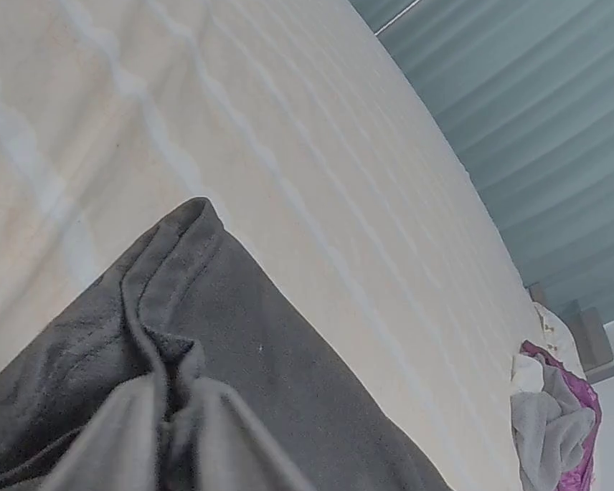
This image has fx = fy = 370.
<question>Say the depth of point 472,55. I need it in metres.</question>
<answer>1.413</answer>
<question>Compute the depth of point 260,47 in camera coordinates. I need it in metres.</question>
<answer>0.329</answer>
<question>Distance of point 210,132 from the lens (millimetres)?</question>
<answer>211</answer>
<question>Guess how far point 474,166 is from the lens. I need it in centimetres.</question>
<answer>161.3</answer>
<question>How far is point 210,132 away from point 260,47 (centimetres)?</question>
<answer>17.1</answer>
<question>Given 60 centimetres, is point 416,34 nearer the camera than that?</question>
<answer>no</answer>
